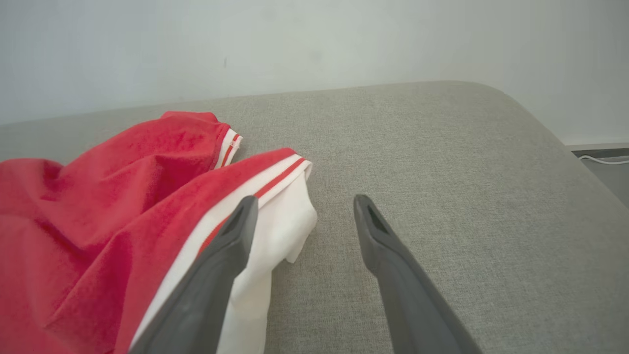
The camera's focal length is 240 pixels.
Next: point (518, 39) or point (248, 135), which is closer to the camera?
It looks like point (248, 135) is nearer.
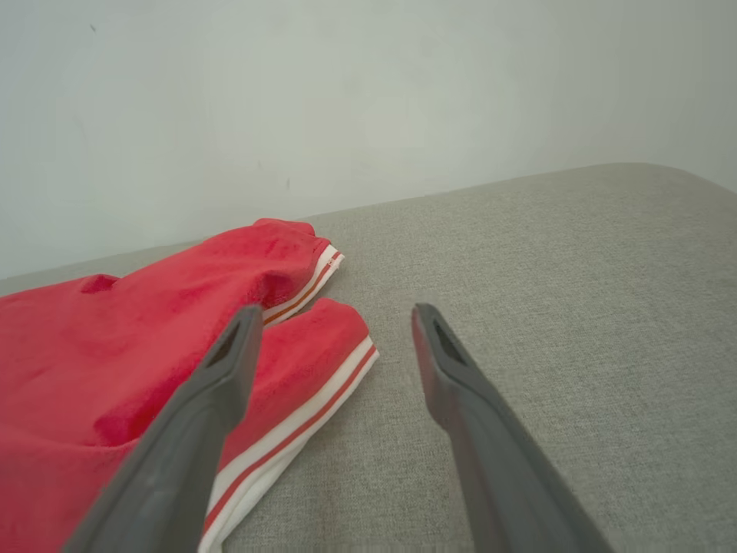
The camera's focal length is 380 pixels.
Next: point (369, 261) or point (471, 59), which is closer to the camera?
It looks like point (369, 261) is nearer.
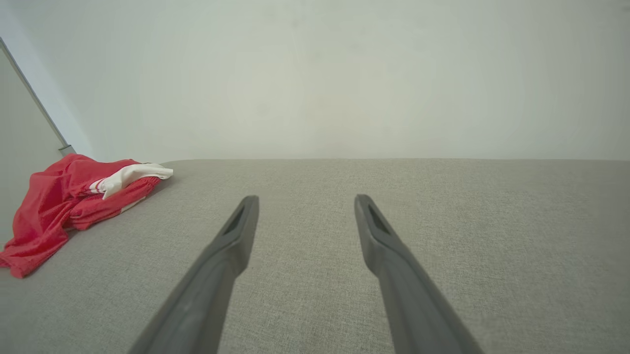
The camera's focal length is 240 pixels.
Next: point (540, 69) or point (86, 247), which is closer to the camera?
It looks like point (86, 247) is nearer.
